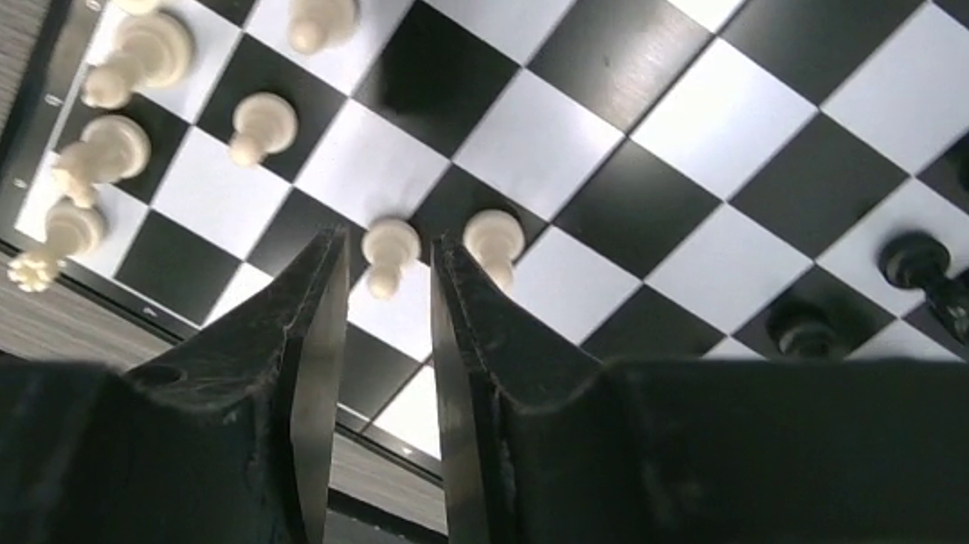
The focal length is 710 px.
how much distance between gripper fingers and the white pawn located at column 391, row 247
4.2 cm.
